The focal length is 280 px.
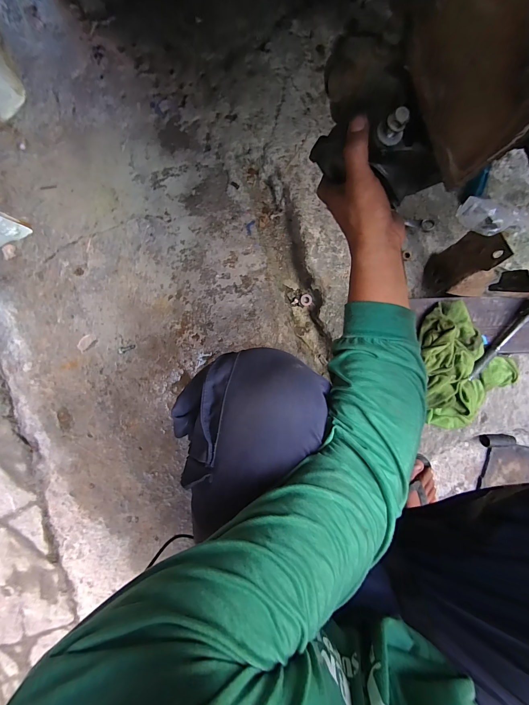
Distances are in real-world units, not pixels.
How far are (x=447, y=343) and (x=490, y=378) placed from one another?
13.4 centimetres

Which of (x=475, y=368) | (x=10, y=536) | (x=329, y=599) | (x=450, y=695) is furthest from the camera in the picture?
(x=10, y=536)

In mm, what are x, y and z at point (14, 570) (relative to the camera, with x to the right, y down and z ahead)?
(-530, 462, 598)

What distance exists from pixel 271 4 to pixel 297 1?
5.8 centimetres

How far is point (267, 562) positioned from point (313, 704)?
0.071 meters

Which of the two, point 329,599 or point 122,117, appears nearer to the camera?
point 329,599

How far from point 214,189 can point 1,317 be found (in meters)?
0.532

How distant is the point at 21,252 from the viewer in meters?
0.608

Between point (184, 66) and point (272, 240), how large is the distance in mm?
439

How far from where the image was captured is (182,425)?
0.304m

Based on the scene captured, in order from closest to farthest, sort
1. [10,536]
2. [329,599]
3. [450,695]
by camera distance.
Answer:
[329,599] < [450,695] < [10,536]

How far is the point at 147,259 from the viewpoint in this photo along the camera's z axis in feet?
2.008

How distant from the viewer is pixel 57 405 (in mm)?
600

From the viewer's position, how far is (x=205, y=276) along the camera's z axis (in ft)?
2.011

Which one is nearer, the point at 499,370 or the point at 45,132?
the point at 499,370

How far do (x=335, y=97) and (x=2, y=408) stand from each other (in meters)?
0.802

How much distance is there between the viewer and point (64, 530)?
600 mm

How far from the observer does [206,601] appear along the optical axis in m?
0.162

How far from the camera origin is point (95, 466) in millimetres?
598

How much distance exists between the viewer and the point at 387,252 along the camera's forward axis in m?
0.295

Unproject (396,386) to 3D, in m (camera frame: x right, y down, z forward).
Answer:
(0.128, 0.033, 0.274)

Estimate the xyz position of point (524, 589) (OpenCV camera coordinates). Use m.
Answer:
(0.256, 0.234, 0.279)

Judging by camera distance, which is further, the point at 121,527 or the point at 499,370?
the point at 121,527
